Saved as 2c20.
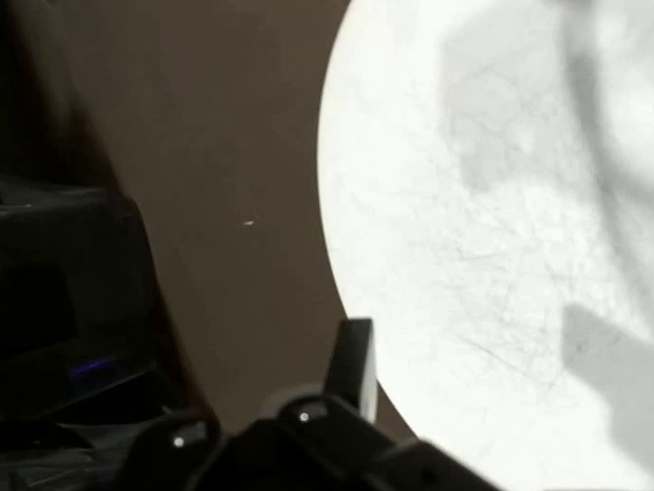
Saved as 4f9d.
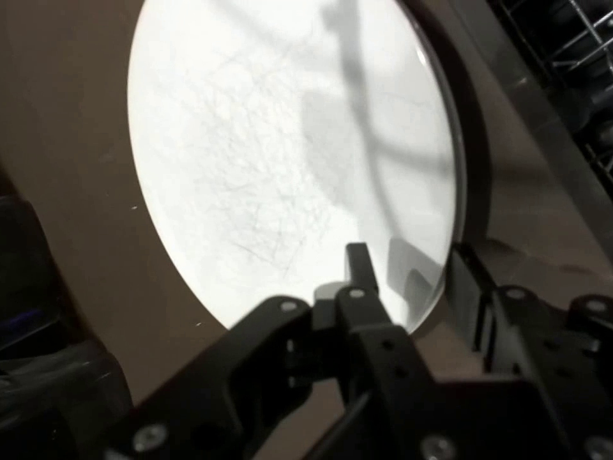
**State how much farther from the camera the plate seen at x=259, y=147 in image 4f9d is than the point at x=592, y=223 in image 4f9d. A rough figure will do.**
77 mm.

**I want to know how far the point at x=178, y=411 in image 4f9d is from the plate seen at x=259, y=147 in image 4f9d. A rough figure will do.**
166 mm.

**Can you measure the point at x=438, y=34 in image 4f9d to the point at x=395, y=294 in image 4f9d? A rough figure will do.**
104 mm.

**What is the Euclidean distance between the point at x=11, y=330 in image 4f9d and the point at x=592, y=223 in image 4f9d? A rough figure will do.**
551 mm.

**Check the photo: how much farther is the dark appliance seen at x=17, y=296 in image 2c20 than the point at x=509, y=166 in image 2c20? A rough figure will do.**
281 mm.

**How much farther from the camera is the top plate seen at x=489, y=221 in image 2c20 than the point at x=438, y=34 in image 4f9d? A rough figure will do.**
67 mm.

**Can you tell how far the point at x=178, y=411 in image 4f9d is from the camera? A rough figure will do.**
87 mm.

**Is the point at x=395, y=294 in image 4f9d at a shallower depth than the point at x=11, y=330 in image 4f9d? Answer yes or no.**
Yes.

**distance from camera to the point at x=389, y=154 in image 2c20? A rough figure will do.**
271 mm.

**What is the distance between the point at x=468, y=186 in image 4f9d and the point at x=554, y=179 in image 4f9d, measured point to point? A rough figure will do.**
31 mm.

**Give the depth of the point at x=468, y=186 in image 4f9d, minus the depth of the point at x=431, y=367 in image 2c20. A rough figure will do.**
-86 mm.

